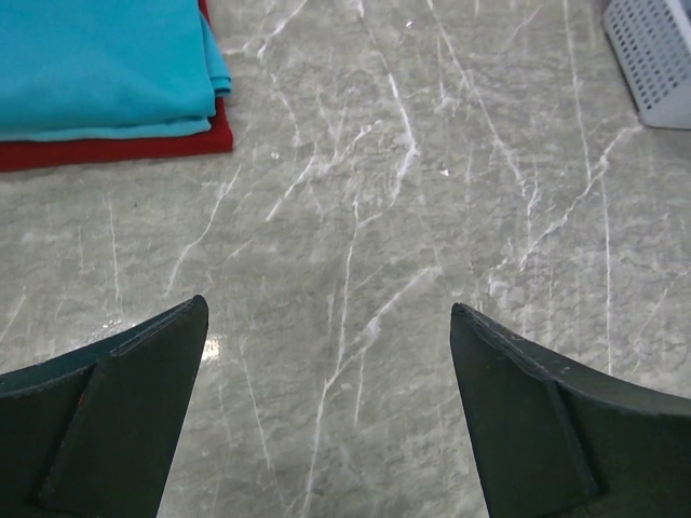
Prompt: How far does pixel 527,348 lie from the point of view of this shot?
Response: 3.9 in

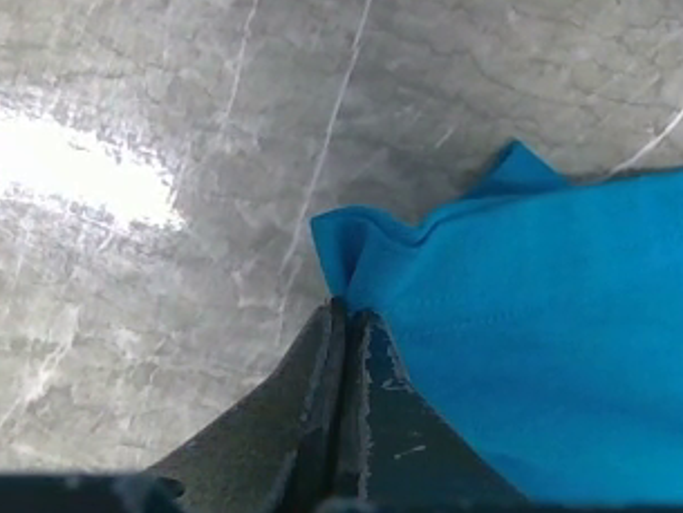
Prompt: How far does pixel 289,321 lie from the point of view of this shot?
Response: 8.3 in

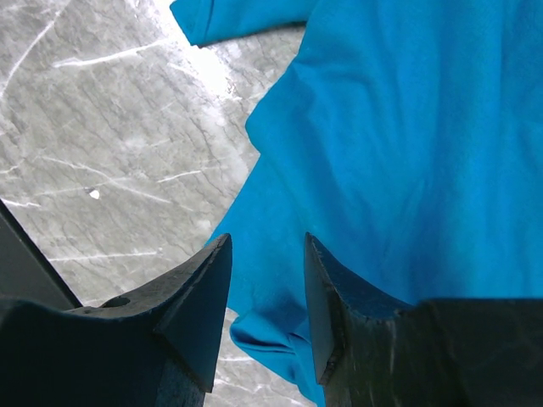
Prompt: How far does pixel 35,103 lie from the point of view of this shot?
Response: 8.4 in

